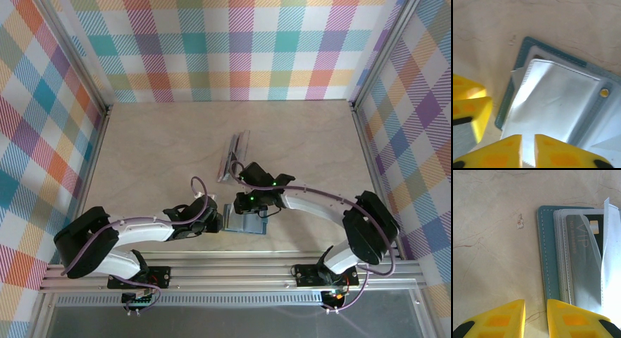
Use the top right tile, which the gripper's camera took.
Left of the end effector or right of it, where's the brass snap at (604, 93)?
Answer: Right.
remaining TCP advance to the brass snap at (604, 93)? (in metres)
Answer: 0.039m.
